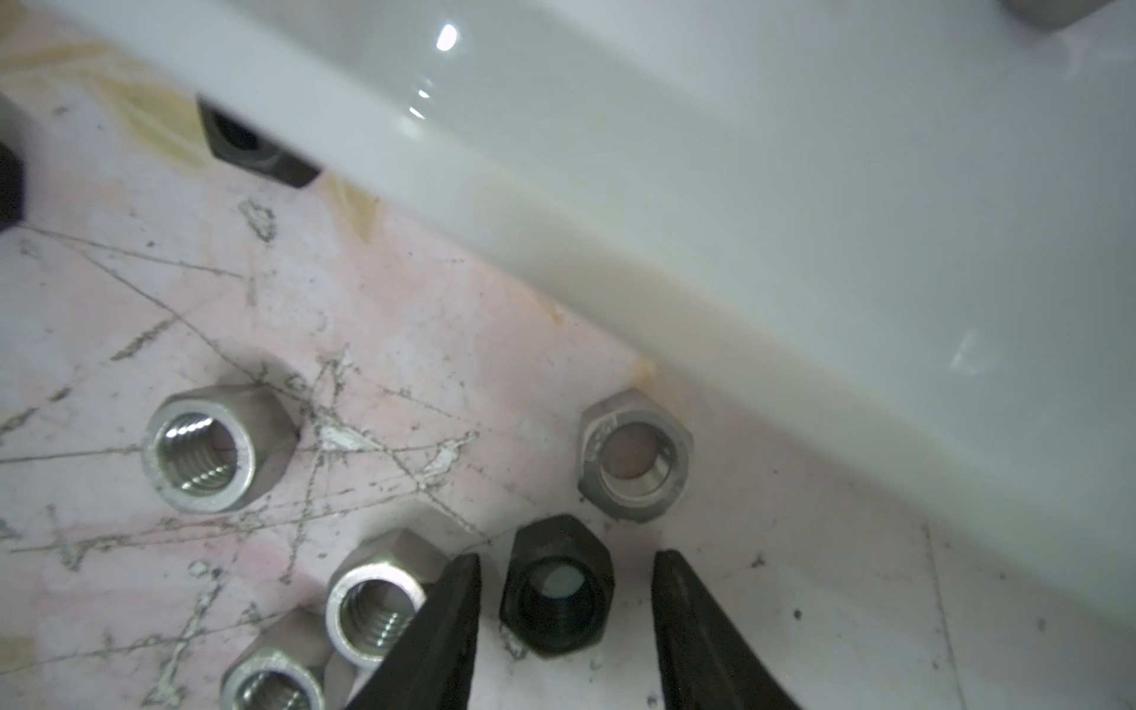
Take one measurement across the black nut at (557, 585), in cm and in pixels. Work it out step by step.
Actual size ≈ 2.3 cm
Opposite edges: (506, 575), (612, 596)
Size in the image = sqrt((612 - 506)^2 + (596 - 575)^2) = 108 px
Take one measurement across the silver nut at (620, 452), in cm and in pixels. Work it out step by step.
Actual size ≈ 2.3 cm
Opposite edges: (579, 446), (689, 464)
Size in the image = sqrt((689 - 579)^2 + (464 - 446)^2) = 111 px
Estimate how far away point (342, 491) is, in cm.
9.5
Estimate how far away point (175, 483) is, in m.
0.083
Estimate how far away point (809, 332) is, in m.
0.094
